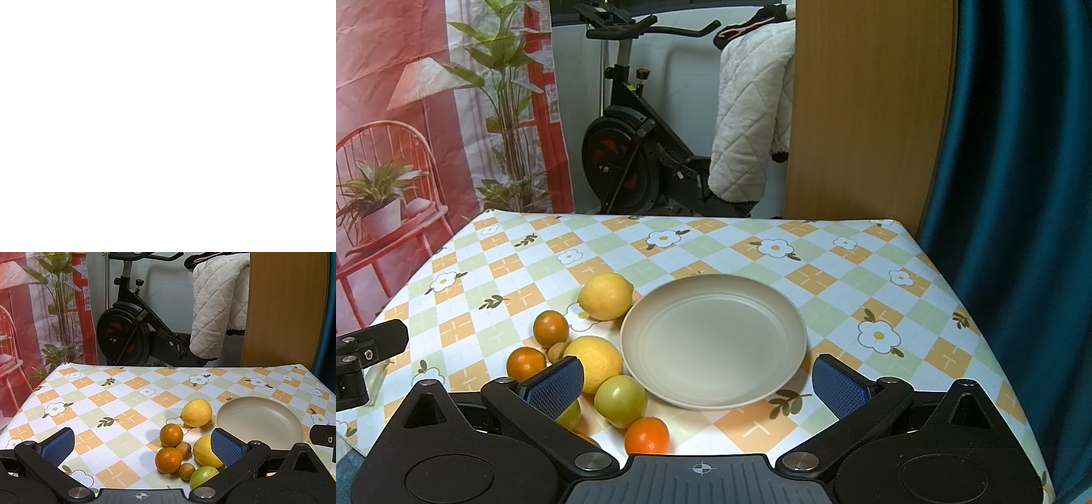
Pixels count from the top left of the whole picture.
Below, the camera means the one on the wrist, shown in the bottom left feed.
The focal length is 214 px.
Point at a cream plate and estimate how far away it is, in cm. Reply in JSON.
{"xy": [260, 423], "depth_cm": 39.9}
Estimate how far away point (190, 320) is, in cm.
144.6
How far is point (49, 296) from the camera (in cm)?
93.2
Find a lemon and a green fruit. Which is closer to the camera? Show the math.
Lemon: pixel (196, 412), depth ≈ 39.8 cm
Green fruit: pixel (202, 475), depth ≈ 27.0 cm
Comparison: 27.0 < 39.8
Closer: green fruit
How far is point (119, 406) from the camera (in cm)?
49.5
